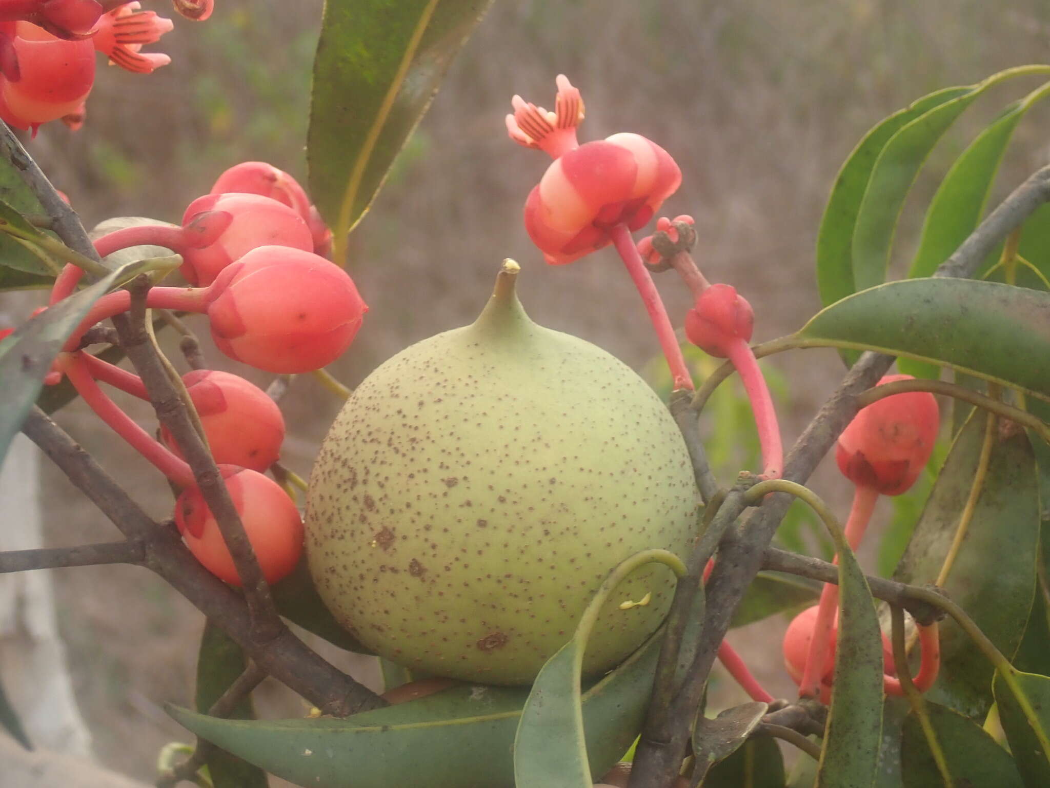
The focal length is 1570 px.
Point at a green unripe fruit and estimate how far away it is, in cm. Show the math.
Pixel: (498, 500)
Opposite edges: (318, 585), (671, 418)
Size in pixels = sqrt((671 - 318)^2 + (585 - 418)^2) = 391 px
True size: about 7.4 cm
Depth = focal length * true size / size in pixels = 1570 * 7.4 / 391 = 29.7 cm
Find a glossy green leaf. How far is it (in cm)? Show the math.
Pixel: (980, 557)
Opposite edges: (967, 714), (984, 414)
Size in pixels = sqrt((984 - 967)^2 + (714 - 414)^2) = 300 px
True size: about 6.8 cm
Depth = focal length * true size / size in pixels = 1570 * 6.8 / 300 = 35.6 cm
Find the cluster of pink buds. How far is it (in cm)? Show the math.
Pixel: (249, 329)
Opposite edges: (214, 572), (249, 162)
Size in pixels = sqrt((249 - 214)^2 + (572 - 162)^2) = 411 px
True size: about 7.8 cm
Depth = focal length * true size / size in pixels = 1570 * 7.8 / 411 = 29.8 cm
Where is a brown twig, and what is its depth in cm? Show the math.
Pixel: (202, 581)
Opposite edges: (25, 424), (350, 713)
Size in pixels = sqrt((350 - 25)^2 + (713 - 424)^2) = 435 px
True size: about 8.5 cm
Depth = focal length * true size / size in pixels = 1570 * 8.5 / 435 = 30.7 cm
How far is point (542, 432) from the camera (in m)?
0.295
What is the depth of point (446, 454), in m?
0.294
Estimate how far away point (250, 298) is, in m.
0.277
